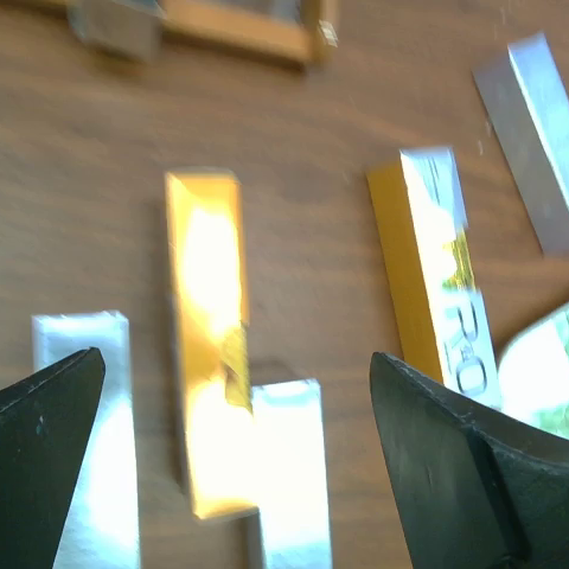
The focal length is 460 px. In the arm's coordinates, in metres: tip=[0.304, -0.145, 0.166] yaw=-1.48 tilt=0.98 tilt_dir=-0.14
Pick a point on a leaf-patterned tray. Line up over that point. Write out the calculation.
Leaf-patterned tray: pixel (564, 372)
Spot straight below the gripper: (179, 352)
Offset right in the image ≈ 0.340 m
Offset up in the image ≈ -0.024 m
Image right, in the arm's axes = (cos(yaw), sin(yaw)) = (cos(-1.48), sin(-1.48)) = (0.091, -0.996)
Image up, in the arm's axes = (-sin(yaw), cos(yaw)) = (0.996, 0.091)
Move = offset right × image right + offset up × image up = 0.340 × (0.091, -0.996) + (-0.024) × (0.996, 0.091) = (0.007, -0.341) m
Goal = tip + move = (0.304, -0.145) + (0.007, -0.341) = (0.311, -0.486) m
Distance to move = √(0.007² + (-0.341)²) = 0.341 m
Lined up before the move (within 0.02 m)? 0.341 ≥ 0.02, so no
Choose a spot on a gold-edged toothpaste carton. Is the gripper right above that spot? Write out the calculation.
Gold-edged toothpaste carton: pixel (416, 196)
Spot straight below the gripper: (179, 352)
Offset right in the image ≈ 0.158 m
Offset up in the image ≈ 0.101 m
Image right, in the arm's axes = (cos(yaw), sin(yaw)) = (cos(-1.48), sin(-1.48)) = (0.091, -0.996)
Image up, in the arm's axes = (-sin(yaw), cos(yaw)) = (0.996, 0.091)
Move = offset right × image right + offset up × image up = 0.158 × (0.091, -0.996) + 0.101 × (0.996, 0.091) = (0.115, -0.148) m
Goal = tip + move = (0.304, -0.145) + (0.115, -0.148) = (0.419, -0.293) m
Distance to move = √(0.115² + (-0.148)²) = 0.187 m
Lined up (within 0.02 m)? 0.187 ≥ 0.02, so no
